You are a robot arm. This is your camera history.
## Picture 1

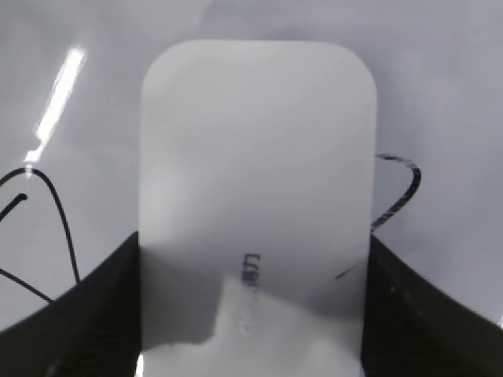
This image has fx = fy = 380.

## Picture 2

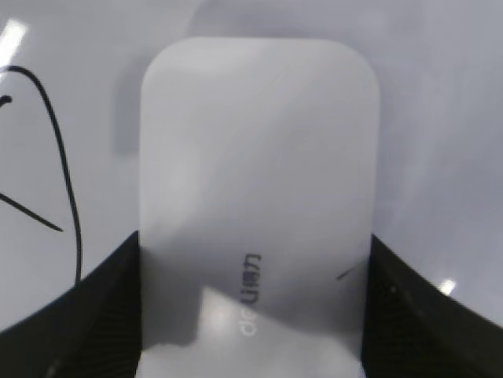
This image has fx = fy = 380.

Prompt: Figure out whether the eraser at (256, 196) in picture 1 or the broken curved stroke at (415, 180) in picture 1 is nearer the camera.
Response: eraser

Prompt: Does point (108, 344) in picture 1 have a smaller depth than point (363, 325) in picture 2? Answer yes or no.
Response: yes

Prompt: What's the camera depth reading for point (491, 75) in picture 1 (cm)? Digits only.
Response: 11.8

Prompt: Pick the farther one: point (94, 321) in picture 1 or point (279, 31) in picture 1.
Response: point (279, 31) in picture 1

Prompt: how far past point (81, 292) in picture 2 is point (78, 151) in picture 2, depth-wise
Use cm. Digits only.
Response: 4.4

